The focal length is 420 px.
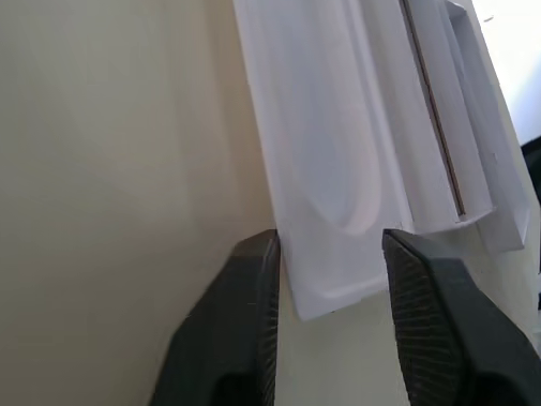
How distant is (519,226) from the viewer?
29.0 cm

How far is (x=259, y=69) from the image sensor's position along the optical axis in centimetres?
11.9

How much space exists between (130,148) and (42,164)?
1.8 centimetres

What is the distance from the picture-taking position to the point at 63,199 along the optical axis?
0.076 meters

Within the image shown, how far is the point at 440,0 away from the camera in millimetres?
304

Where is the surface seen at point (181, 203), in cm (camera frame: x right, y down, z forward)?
(-1.9, 0.0, 9.4)

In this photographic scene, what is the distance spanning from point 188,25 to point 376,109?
95 mm

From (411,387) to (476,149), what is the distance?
234 millimetres

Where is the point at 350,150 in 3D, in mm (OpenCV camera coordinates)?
(32, -21, 167)

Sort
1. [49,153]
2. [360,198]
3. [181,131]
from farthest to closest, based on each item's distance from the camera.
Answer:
[360,198] → [181,131] → [49,153]

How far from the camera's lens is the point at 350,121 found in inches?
6.76

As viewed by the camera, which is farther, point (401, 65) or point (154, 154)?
point (401, 65)

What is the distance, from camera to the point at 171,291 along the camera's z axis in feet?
0.283

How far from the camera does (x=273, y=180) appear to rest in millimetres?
111

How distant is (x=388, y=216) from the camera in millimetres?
164

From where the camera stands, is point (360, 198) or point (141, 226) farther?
point (360, 198)

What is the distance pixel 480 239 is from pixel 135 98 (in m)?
0.272

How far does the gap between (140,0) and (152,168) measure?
4.3cm

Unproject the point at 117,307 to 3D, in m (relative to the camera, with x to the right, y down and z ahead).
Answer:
(-0.028, 0.019, 0.078)

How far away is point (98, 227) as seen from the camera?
7.9 cm

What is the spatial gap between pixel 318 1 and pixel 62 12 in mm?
122

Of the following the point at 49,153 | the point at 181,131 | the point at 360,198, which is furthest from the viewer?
the point at 360,198

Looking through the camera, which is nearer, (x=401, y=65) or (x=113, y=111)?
(x=113, y=111)
